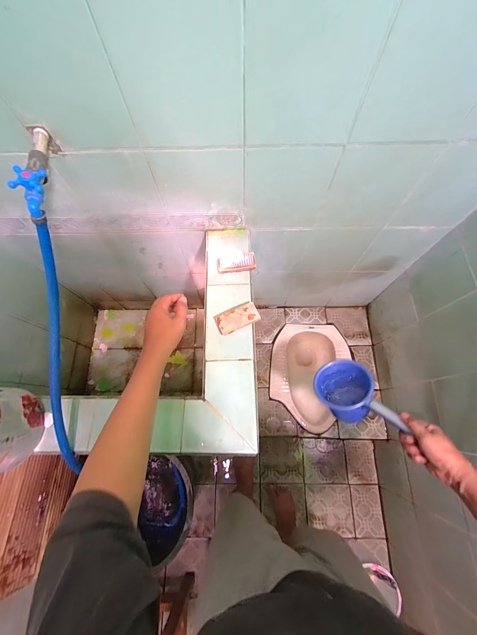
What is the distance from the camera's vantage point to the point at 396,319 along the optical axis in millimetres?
1063

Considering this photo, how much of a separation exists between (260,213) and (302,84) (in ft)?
0.98

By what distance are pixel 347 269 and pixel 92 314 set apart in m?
1.24

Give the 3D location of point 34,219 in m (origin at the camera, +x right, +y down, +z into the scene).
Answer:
(-0.353, -0.170, 0.454)

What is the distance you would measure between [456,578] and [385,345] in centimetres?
74.9

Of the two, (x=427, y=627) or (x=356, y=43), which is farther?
(x=427, y=627)

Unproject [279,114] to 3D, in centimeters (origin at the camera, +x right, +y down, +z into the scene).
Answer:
(7.6, -37.9, 48.7)

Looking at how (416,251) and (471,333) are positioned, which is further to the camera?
(416,251)

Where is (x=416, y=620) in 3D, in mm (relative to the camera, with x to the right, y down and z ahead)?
(626, 1066, 920)

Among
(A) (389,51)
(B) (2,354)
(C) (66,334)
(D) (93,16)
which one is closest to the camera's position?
(D) (93,16)

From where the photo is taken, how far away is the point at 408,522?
1008 mm

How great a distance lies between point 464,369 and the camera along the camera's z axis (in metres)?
0.74

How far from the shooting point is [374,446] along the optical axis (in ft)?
4.07

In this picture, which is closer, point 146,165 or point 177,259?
point 146,165

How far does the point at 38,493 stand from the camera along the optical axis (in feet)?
2.80

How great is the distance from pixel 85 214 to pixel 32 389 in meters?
0.62

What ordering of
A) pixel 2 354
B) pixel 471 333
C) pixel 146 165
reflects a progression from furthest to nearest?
pixel 2 354
pixel 471 333
pixel 146 165

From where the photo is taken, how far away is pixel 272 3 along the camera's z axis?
35.7cm

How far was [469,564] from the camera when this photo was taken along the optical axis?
0.73m

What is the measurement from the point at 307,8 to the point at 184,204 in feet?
1.38

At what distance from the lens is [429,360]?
876 millimetres

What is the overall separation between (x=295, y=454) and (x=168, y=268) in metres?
1.04

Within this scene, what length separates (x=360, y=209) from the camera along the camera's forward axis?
71.0 cm
